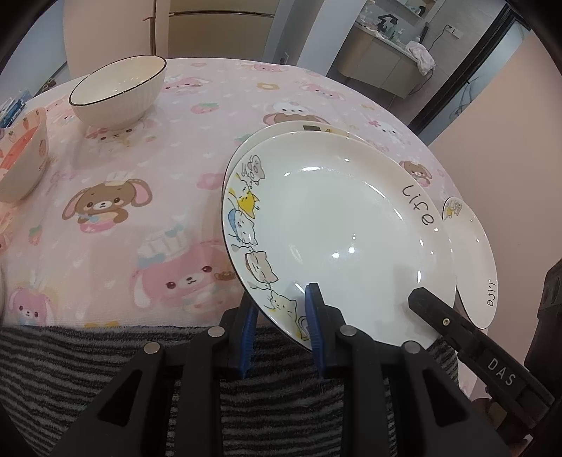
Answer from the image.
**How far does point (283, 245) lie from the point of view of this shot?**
5.8 inches or so.

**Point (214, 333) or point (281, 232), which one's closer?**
Pretty sure it's point (214, 333).

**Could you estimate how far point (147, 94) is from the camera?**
5.8 inches from the camera.

